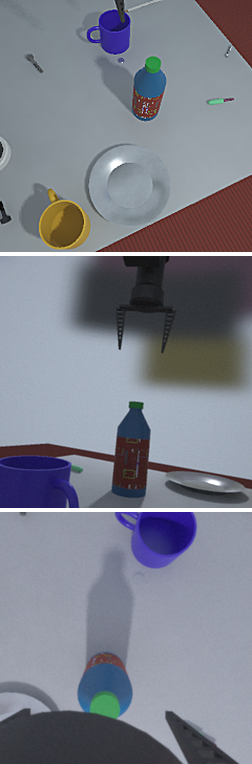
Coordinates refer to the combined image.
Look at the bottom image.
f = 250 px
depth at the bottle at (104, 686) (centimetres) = 28
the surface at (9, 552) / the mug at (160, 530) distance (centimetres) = 25
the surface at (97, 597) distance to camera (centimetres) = 42
